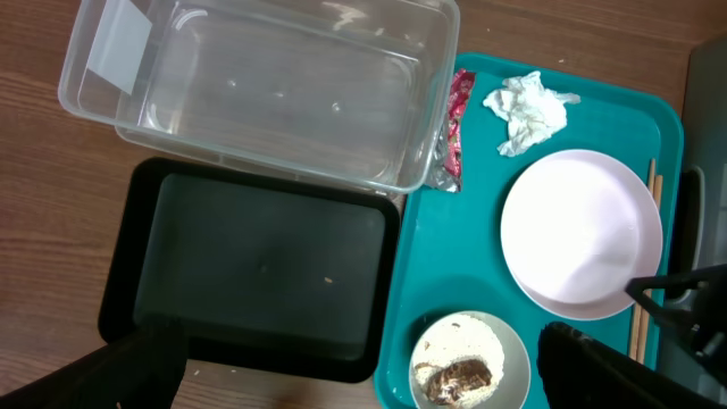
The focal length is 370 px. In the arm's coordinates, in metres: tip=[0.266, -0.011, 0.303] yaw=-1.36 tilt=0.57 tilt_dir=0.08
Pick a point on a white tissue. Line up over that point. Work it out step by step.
White tissue: at (526, 103)
Where the gripper would land: (339, 266)
Offset right in the image ≈ 0.200 m
Offset up in the image ≈ 0.179 m
Image right, in the arm's axes = (cos(yaw), sin(yaw)) = (cos(-1.36), sin(-1.36)) = (0.209, -0.978)
Image up, in the arm's axes = (-sin(yaw), cos(yaw)) = (0.978, 0.209)
Move = offset right × image right + offset up × image up = 0.200 × (0.209, -0.978) + 0.179 × (0.978, 0.209) = (0.217, -0.158) m
New position = tip + move = (0.266, -0.011) + (0.217, -0.158) = (0.483, -0.169) m
Distance to move = √(0.217² + (-0.158)²) = 0.268 m
Already lined up (within 0.02 m)? 0.268 ≥ 0.02, so no
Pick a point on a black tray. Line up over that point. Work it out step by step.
Black tray: at (253, 255)
Where the gripper would land: (339, 266)
Offset right in the image ≈ -0.093 m
Offset up in the image ≈ 0.012 m
Image right, in the arm's axes = (cos(yaw), sin(yaw)) = (cos(-1.36), sin(-1.36)) = (0.209, -0.978)
Image up, in the arm's axes = (-sin(yaw), cos(yaw)) = (0.978, 0.209)
Move = offset right × image right + offset up × image up = -0.093 × (0.209, -0.978) + 0.012 × (0.978, 0.209) = (-0.008, 0.093) m
New position = tip + move = (0.266, -0.011) + (-0.008, 0.093) = (0.258, 0.082) m
Distance to move = √((-0.008)² + 0.093²) = 0.093 m
Already lined up (within 0.02 m)? 0.093 ≥ 0.02, so no
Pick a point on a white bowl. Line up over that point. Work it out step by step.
White bowl: at (518, 378)
Where the gripper would land: (339, 266)
Offset right in the image ≈ 0.184 m
Offset up in the image ≈ -0.111 m
Image right, in the arm's axes = (cos(yaw), sin(yaw)) = (cos(-1.36), sin(-1.36)) = (0.209, -0.978)
Image up, in the arm's axes = (-sin(yaw), cos(yaw)) = (0.978, 0.209)
Move = offset right × image right + offset up × image up = 0.184 × (0.209, -0.978) + (-0.111) × (0.978, 0.209) = (-0.070, -0.203) m
New position = tip + move = (0.266, -0.011) + (-0.070, -0.203) = (0.196, -0.214) m
Distance to move = √((-0.070)² + (-0.203)²) = 0.215 m
Already lined up (within 0.02 m)? 0.215 ≥ 0.02, so no
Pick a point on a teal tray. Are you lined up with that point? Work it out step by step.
Teal tray: at (452, 277)
Where the gripper would land: (339, 266)
Offset right in the image ≈ 0.125 m
Offset up in the image ≈ -0.011 m
Image right, in the arm's axes = (cos(yaw), sin(yaw)) = (cos(-1.36), sin(-1.36)) = (0.209, -0.978)
Image up, in the arm's axes = (-sin(yaw), cos(yaw)) = (0.978, 0.209)
Move = offset right × image right + offset up × image up = 0.125 × (0.209, -0.978) + (-0.011) × (0.978, 0.209) = (0.015, -0.125) m
New position = tip + move = (0.266, -0.011) + (0.015, -0.125) = (0.281, -0.136) m
Distance to move = √(0.015² + (-0.125)²) = 0.126 m
Lined up (within 0.02 m)? 0.126 ≥ 0.02, so no
